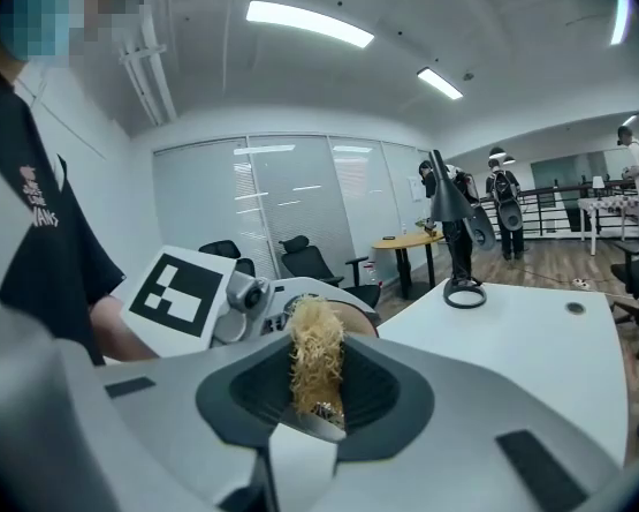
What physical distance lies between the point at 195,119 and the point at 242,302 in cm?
274.1

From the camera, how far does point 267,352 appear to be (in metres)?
0.08

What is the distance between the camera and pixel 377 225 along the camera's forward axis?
258.8 centimetres

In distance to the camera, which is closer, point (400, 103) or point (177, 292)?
point (177, 292)

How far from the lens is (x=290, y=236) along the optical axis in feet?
6.93

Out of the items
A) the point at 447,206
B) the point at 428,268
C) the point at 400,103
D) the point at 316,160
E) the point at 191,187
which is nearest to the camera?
the point at 447,206

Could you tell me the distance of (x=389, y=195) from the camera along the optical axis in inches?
106.27

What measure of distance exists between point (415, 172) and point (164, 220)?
409.1 centimetres

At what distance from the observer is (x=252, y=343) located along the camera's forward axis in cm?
8.3

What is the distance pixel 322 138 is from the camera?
2.25 metres

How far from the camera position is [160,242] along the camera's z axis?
5.029 feet

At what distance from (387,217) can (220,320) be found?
9.477 feet

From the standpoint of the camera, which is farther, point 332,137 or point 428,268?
point 332,137

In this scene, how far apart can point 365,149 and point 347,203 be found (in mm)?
1076

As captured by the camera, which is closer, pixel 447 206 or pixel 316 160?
pixel 447 206

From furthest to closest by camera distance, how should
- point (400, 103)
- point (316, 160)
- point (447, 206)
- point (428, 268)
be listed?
point (400, 103) > point (316, 160) > point (428, 268) > point (447, 206)

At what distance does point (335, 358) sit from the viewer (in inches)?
3.72

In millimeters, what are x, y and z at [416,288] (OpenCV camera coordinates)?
(1319, 457, 2186)

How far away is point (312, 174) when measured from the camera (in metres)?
2.21

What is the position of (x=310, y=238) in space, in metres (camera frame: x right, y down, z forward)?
(-0.118, -0.228, 2.205)

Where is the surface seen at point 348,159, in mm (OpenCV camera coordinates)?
(436, -1458, 2411)

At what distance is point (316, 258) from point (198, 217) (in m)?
1.41

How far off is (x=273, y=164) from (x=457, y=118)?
433.8 cm
